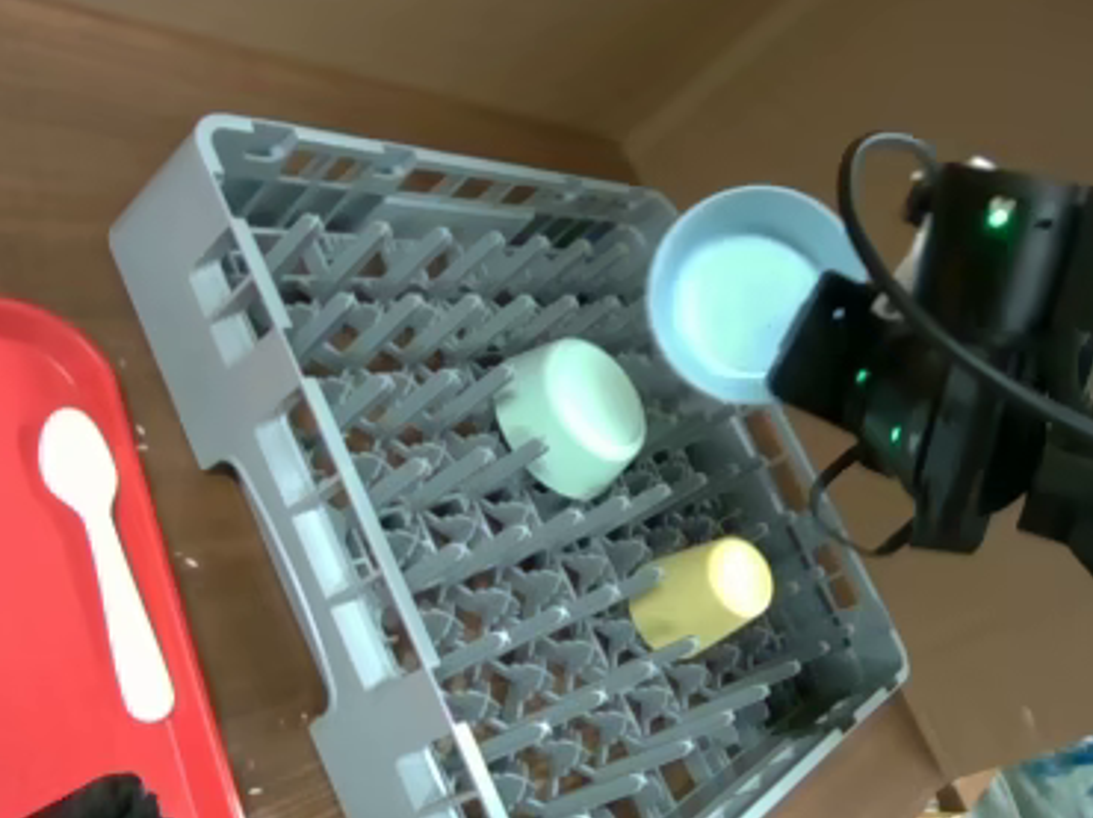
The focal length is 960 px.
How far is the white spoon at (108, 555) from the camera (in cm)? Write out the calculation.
Actual size: about 15.8 cm
Edges: (57, 413), (167, 715)
Size in the image = sqrt((167 - 57)^2 + (715 - 413)^2) = 321 px
Distance = focal length * actual size / size in the image = 960 * 15.8 / 321 = 47.3 cm
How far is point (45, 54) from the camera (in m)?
0.579
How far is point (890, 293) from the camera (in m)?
0.373
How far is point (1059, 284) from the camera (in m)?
0.339
